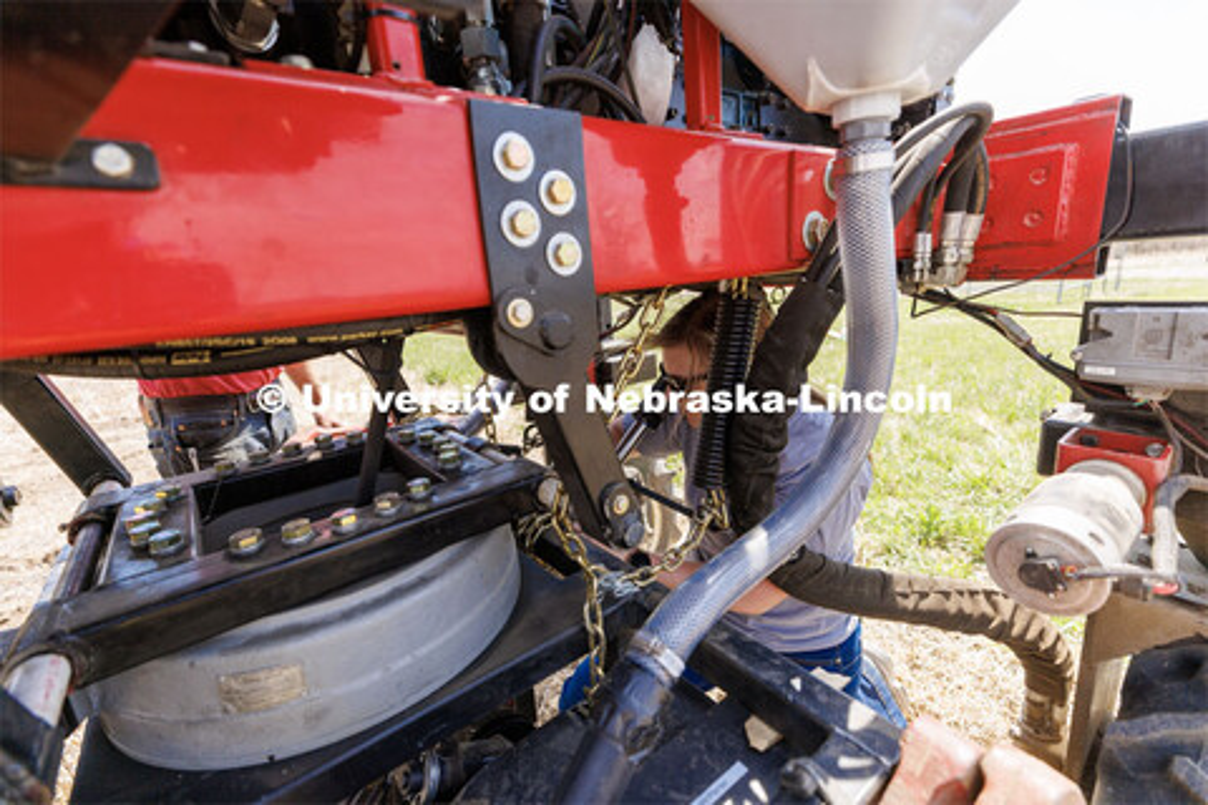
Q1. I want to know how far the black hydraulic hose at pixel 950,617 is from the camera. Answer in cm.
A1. About 115.6 centimetres

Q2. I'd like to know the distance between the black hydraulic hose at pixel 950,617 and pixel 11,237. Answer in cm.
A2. About 125.5 centimetres

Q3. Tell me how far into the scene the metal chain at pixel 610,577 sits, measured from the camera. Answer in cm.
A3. About 82.1 centimetres

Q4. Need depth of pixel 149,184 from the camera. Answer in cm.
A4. About 43.8 centimetres

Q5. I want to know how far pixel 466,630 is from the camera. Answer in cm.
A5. About 69.9 centimetres

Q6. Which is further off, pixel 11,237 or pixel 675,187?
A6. Pixel 675,187

